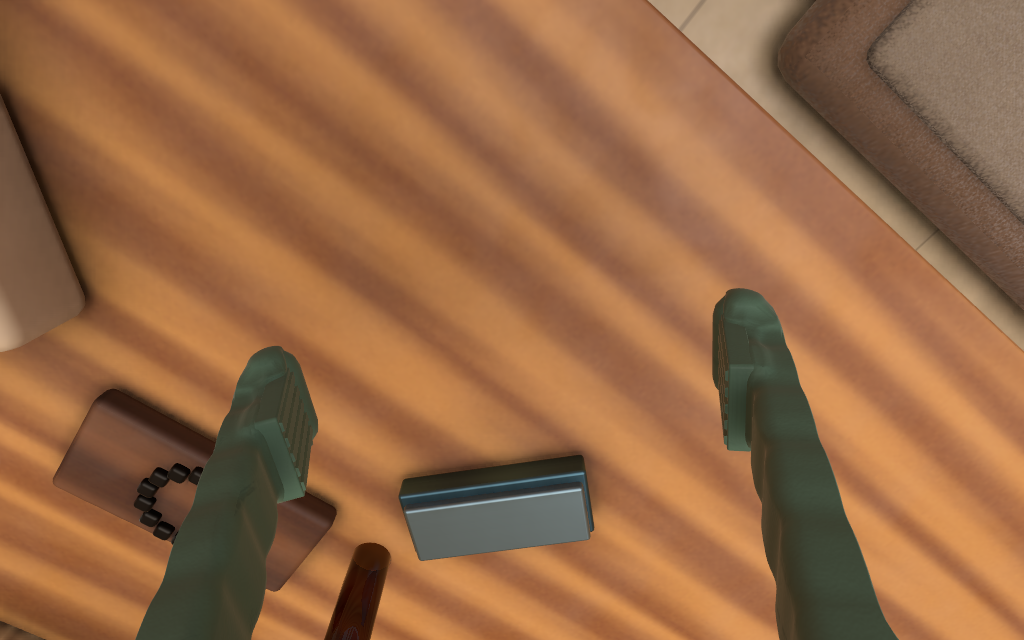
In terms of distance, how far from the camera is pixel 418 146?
214mm

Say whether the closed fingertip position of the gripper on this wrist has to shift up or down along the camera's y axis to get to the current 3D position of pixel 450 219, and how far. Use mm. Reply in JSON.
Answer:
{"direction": "up", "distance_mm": 54}

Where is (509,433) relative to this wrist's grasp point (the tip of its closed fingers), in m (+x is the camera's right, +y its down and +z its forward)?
(0.000, 0.040, 0.090)

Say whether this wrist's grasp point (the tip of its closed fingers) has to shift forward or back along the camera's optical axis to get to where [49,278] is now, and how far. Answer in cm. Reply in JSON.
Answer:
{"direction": "forward", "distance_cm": 4.0}

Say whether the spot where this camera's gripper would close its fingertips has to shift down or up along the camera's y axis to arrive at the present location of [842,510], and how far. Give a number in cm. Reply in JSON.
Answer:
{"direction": "down", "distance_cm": 1.8}

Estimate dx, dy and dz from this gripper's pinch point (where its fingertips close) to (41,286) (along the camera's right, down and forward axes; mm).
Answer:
(-177, -26, 37)

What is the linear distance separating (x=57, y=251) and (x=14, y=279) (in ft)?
0.076

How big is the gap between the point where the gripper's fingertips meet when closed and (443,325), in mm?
74

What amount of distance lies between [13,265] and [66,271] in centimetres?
2.3

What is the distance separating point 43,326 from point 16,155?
0.064 m

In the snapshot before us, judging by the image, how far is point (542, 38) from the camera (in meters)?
0.199

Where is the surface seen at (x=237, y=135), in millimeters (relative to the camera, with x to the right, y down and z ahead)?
(-104, -70, 212)

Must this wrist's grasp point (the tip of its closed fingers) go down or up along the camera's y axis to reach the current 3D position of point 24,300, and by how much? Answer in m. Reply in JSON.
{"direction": "up", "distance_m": 0.021}

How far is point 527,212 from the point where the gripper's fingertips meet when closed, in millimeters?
74

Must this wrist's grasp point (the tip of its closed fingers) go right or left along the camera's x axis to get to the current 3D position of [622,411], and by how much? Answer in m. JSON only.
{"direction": "right", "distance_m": 0.053}

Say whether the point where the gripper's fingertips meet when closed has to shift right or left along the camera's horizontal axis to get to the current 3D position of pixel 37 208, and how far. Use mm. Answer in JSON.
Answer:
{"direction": "left", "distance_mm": 179}

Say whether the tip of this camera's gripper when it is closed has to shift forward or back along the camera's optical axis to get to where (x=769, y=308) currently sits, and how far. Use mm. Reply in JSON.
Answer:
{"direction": "back", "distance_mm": 23}

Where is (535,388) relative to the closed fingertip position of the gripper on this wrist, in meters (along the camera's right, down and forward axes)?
(0.012, 0.018, 0.080)

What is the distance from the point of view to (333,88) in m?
0.206

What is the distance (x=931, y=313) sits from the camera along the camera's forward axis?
0.241 meters
